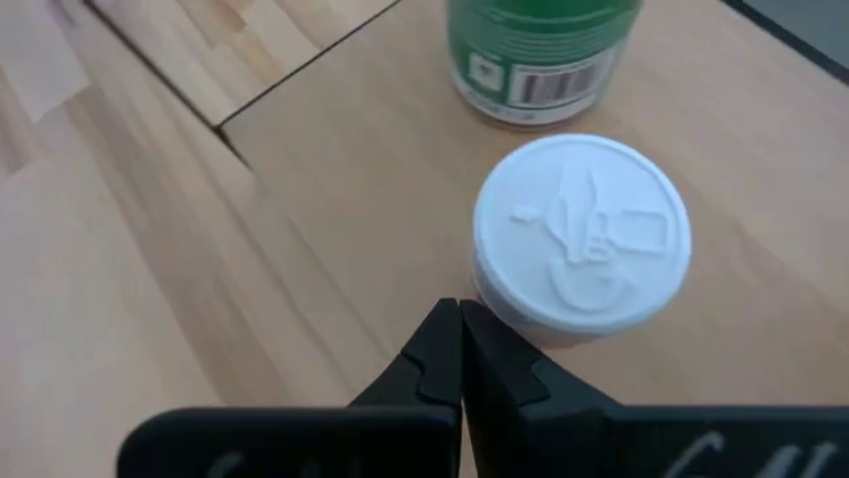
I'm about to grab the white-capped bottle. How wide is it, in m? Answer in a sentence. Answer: It measures about 0.046 meters.
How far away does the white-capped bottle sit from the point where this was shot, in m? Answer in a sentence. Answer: The depth is 0.091 meters.
